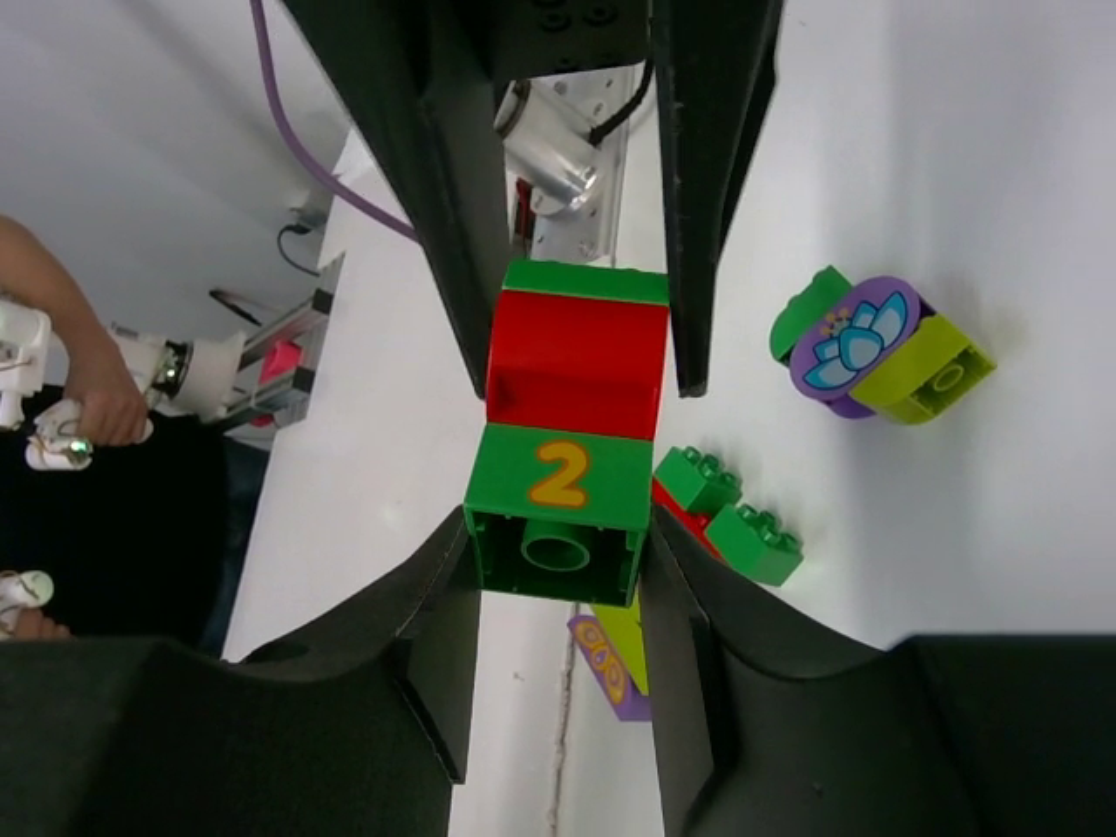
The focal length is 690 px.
Q: Verify: width of the red lego seen at (576,361) > 60 millimeters?
A: No.
Q: How far does the red lego seen at (576,361) lie from the point of view of this shot?
A: 124 millimeters.
Q: Range to the green brick seen at (541,548)?
A: 130 millimeters.
Q: The green brick seen at (541,548) width?
A: 31 millimeters.
Q: Can you estimate how far the red lego seen at (576,361) is from the green brick seen at (541,548)?
A: 36 millimeters.
